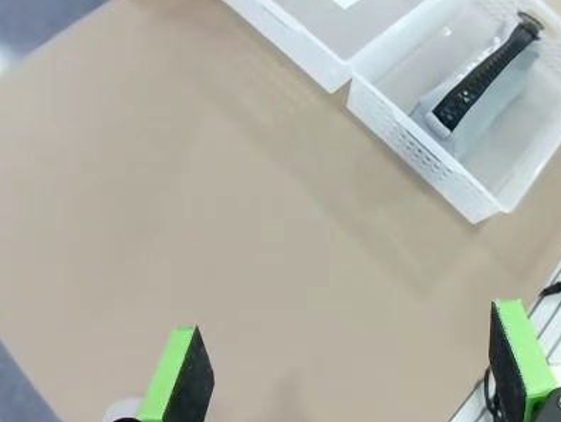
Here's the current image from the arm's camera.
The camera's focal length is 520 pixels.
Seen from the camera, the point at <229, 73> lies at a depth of 561 millimeters.
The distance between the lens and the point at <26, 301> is 453 millimeters.
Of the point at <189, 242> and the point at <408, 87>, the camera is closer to the point at <189, 242>.
